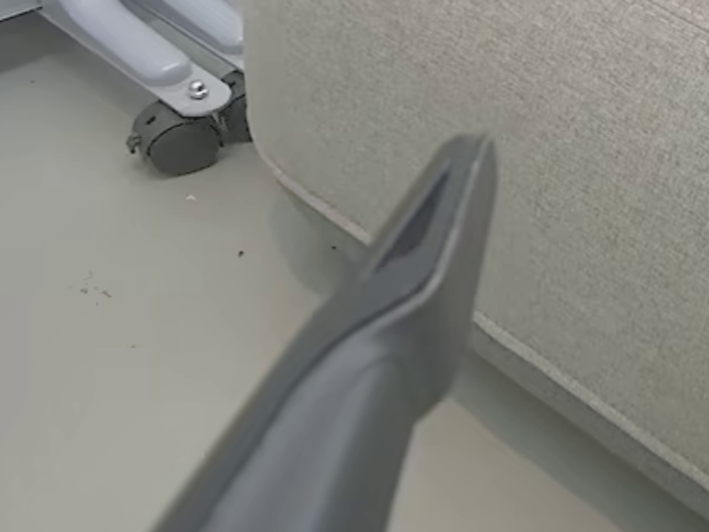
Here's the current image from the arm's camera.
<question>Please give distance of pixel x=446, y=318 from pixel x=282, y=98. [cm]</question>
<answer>43.5 centimetres</answer>
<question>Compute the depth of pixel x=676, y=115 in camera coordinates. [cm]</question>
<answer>31.6 centimetres</answer>
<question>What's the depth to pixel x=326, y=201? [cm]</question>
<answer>53.0 centimetres</answer>
